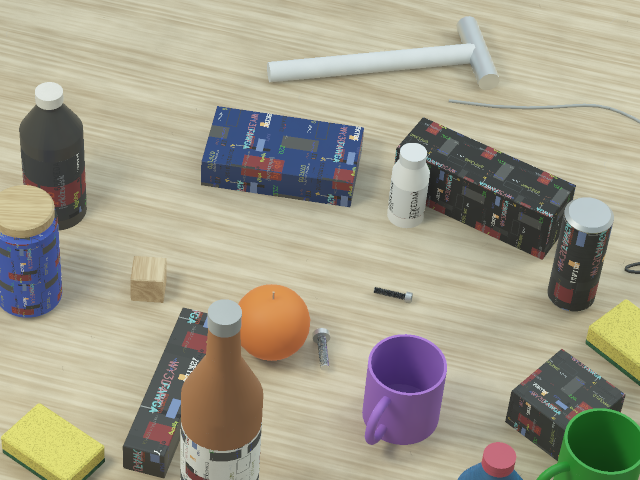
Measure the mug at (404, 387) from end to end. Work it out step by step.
Real span: about 11.3 cm
Opposite edges: (398, 444), (411, 335)
Span in the image = sqrt((411 - 398)^2 + (444 - 335)^2) = 110 px
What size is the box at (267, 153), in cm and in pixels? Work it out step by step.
Real span: about 17.7 cm
Opposite edges: (206, 145), (358, 167)
Span in the image = sqrt((358 - 206)^2 + (167 - 145)^2) = 154 px
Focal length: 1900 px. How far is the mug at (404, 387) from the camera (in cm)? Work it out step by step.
Depth = focal length * real span / span in the image = 1900 * 11.3 / 110 = 195.2 cm
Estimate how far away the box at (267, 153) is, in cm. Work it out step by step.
Depth = focal length * real span / span in the image = 1900 * 17.7 / 154 = 218.4 cm
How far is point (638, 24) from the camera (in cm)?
245.2
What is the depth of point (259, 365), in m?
2.02
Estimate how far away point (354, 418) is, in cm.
198.3
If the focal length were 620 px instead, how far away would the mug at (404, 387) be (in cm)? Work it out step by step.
Depth = focal length * real span / span in the image = 620 * 11.3 / 110 = 63.7 cm
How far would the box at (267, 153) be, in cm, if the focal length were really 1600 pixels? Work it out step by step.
Depth = focal length * real span / span in the image = 1600 * 17.7 / 154 = 183.9 cm
